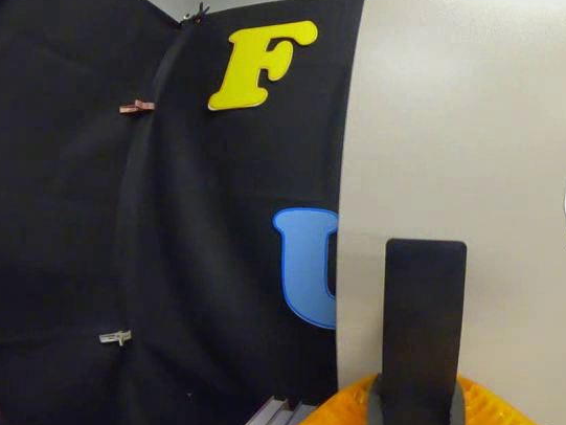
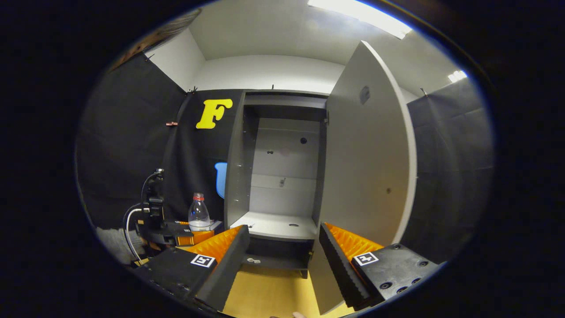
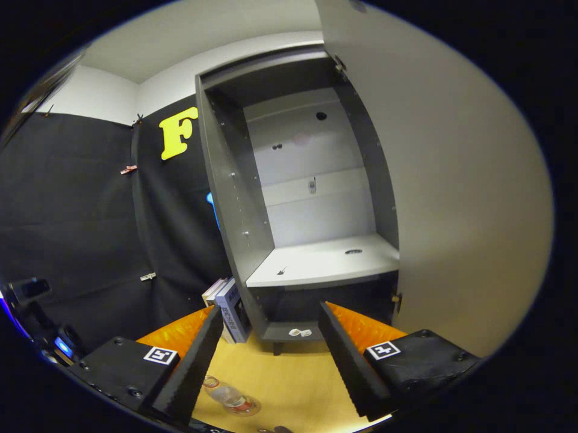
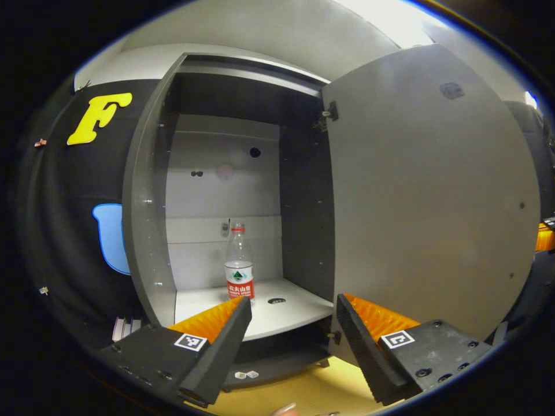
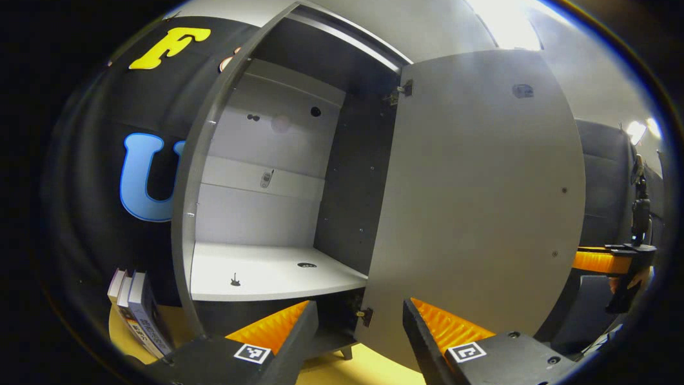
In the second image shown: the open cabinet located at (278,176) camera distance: 0.73 m
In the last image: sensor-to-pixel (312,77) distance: 0.61 m
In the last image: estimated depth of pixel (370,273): 0.41 m
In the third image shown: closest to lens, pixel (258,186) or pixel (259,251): pixel (259,251)
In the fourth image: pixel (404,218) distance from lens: 0.23 m
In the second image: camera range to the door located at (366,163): 0.24 m
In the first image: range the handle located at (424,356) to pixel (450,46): 0.18 m
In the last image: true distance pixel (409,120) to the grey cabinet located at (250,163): 0.42 m
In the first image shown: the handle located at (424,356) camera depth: 0.11 m
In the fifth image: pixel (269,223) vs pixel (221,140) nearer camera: pixel (221,140)
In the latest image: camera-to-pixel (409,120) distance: 0.40 m
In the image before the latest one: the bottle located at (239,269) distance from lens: 0.37 m
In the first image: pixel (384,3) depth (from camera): 0.17 m
